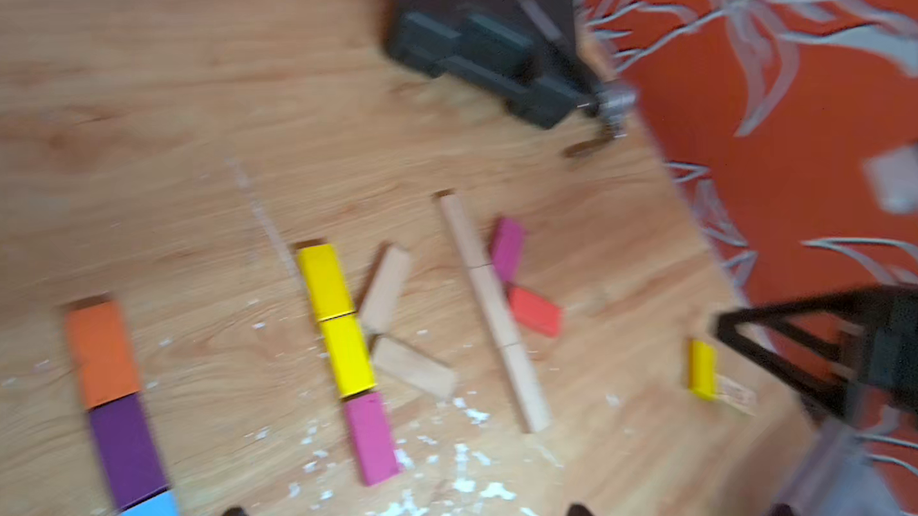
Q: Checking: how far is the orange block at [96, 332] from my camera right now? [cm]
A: 28.4 centimetres
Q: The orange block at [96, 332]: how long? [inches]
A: 2.4 inches
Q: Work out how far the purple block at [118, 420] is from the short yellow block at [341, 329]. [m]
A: 0.158 metres
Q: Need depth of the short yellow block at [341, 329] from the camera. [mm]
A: 349 millimetres
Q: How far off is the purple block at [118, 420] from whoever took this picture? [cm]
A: 27.3 centimetres
